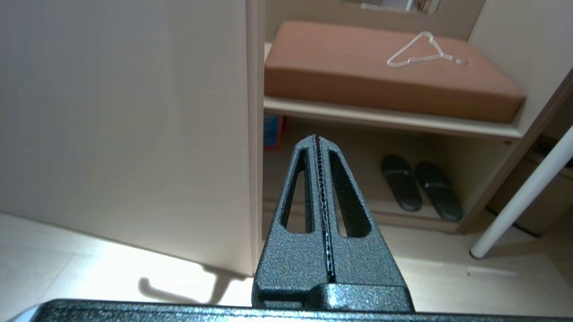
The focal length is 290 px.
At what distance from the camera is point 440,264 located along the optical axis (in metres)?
0.943

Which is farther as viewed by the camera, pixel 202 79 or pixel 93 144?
pixel 93 144

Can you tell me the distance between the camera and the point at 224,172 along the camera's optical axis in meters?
0.592

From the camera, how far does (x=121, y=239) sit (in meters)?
0.886

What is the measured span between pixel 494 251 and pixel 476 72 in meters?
0.608

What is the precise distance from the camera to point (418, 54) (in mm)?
897

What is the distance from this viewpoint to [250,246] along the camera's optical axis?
0.744m

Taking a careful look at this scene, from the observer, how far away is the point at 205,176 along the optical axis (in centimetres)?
61.3

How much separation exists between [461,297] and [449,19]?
95.7 centimetres

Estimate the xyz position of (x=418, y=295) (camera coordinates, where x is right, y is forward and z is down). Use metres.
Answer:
(0.388, 0.854, 0.400)

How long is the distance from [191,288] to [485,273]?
2.994 ft

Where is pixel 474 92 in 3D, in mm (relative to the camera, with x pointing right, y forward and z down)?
(484, 746, -179)

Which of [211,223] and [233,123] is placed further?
[211,223]

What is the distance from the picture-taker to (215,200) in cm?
65.7

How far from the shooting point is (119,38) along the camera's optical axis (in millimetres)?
457

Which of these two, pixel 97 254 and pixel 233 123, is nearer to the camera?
pixel 233 123

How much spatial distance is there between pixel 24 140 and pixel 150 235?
376mm
